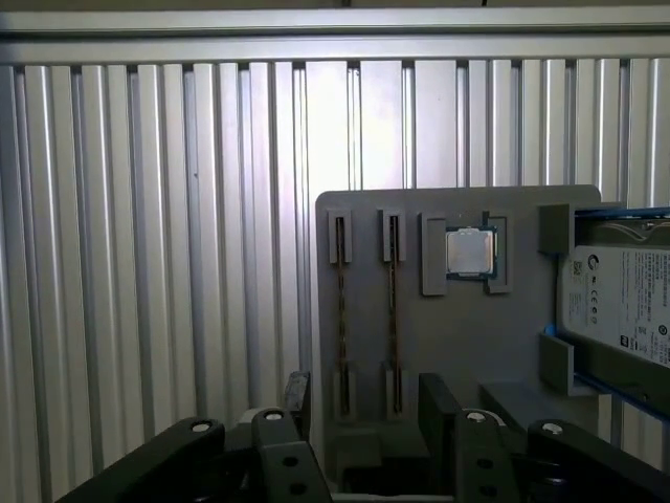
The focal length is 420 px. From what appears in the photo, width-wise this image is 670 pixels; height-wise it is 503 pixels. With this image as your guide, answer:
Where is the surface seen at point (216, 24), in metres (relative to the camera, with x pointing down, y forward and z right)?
(-0.162, 0.288, -0.084)

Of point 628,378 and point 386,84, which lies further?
point 386,84

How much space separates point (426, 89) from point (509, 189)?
0.302ft

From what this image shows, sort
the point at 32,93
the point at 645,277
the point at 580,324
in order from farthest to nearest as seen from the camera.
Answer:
the point at 32,93
the point at 580,324
the point at 645,277

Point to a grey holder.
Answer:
(461, 347)

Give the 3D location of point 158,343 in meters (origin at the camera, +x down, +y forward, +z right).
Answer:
(0.064, 0.303, -0.130)

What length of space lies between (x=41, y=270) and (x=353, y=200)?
0.232 m

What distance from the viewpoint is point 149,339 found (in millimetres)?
303

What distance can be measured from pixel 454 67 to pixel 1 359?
39.3cm

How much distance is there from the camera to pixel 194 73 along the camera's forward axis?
0.960ft

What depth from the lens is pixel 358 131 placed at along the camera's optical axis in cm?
29.6

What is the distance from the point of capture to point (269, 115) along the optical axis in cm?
29.5

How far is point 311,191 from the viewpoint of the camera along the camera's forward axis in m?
0.297

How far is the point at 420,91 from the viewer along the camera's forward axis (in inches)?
11.58

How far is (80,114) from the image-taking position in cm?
29.6

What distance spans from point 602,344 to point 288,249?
210 millimetres

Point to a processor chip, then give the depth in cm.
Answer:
(471, 255), 28.8 cm

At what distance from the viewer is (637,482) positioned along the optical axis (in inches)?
3.21

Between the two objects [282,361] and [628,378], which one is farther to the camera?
[282,361]
